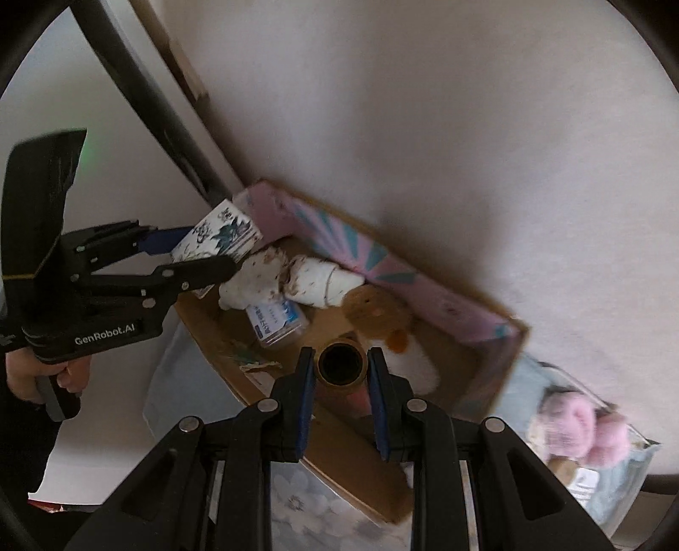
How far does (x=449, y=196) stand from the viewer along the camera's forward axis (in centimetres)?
15.4

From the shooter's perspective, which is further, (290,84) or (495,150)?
(290,84)

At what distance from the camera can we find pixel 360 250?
242 mm

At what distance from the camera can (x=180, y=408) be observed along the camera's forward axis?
281 mm

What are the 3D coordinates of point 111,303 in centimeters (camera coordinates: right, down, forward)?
(-10.5, 0.9, 8.9)

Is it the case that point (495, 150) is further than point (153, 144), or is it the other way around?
point (153, 144)

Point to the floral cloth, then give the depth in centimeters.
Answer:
(297, 504), 20.0 centimeters

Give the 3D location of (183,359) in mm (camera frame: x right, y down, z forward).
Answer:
(-217, 106, 315)

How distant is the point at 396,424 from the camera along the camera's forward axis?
0.071m

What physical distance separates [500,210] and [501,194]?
11 mm

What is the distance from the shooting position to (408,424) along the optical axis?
70mm

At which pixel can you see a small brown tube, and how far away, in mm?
(342, 364), 126 mm

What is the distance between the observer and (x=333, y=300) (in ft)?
0.860

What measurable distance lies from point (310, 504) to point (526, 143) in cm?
33.8

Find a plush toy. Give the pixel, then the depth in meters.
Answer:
[381,322], 0.236 meters

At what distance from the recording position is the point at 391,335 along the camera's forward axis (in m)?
0.238

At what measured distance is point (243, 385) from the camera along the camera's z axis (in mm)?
186

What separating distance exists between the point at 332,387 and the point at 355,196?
16.1 cm

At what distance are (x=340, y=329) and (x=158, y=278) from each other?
0.188m

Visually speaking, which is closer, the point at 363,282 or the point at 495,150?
the point at 495,150

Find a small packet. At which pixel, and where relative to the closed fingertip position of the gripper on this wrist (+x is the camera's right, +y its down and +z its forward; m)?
[276,320], offset (-0.063, 0.000, 0.134)
